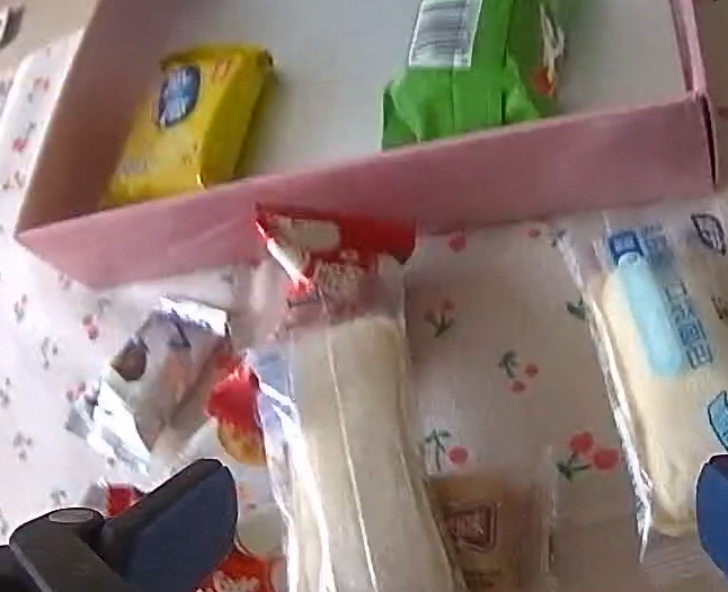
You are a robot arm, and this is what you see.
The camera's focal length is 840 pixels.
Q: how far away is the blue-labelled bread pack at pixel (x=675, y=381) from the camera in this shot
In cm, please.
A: 19.8 cm.
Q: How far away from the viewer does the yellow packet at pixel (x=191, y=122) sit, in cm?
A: 32.1 cm.
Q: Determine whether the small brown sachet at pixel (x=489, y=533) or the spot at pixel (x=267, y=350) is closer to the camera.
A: The small brown sachet at pixel (x=489, y=533).
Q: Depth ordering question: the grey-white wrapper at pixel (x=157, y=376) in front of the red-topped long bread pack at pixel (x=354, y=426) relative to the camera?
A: Nope.
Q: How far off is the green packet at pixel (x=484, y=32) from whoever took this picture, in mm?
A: 247 mm.
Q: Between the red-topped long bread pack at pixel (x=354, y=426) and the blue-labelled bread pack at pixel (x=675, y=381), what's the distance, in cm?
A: 8.2 cm.
